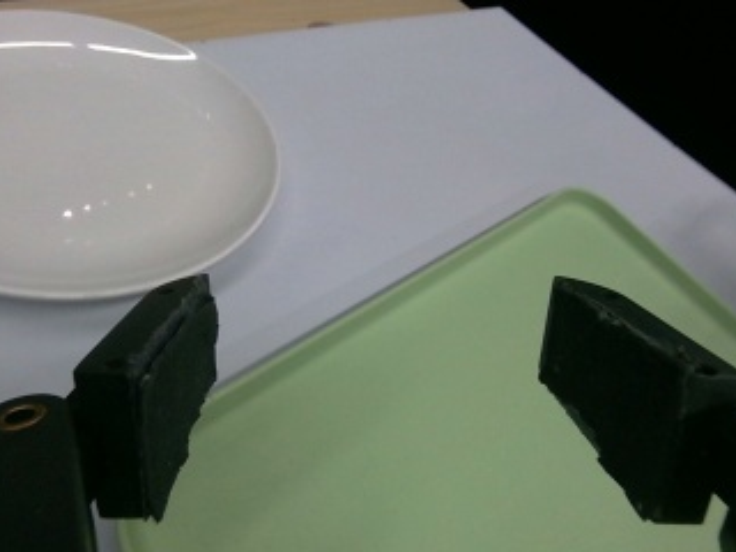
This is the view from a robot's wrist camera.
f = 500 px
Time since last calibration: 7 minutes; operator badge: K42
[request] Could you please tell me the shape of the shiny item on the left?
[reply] Round
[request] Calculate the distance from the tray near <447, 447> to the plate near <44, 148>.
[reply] Approximately 25.1 cm.
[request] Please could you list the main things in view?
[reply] There is a white plate, a green tray, a pale tabletop and a pair of black gripper fingers.
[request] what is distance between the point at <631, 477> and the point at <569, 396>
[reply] Approximately 1.8 cm.
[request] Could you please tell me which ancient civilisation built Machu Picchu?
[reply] Machu Picchu was built by the Inca civilisation.
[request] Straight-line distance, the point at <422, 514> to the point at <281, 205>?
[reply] Approximately 17.6 cm.
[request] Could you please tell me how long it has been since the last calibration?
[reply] 7 minutes
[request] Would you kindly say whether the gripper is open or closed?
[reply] The gripper is open.
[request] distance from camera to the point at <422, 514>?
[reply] Approximately 21.0 cm.
